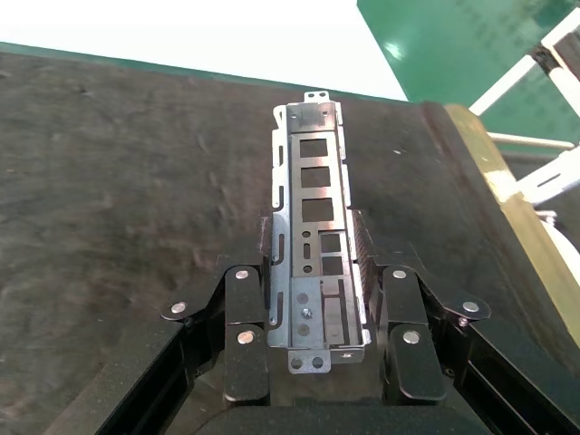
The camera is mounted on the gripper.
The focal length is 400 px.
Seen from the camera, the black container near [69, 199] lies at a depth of 170 millimeters.
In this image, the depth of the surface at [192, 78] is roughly 240 millimeters.
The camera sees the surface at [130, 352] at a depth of 89 millimeters.
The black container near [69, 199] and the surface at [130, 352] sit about 108 millimeters from each other.
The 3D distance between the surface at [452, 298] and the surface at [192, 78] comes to 199 millimeters.
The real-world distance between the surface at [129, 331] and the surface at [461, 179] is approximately 254 millimeters.
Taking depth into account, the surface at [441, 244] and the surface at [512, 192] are 99 millimeters apart.
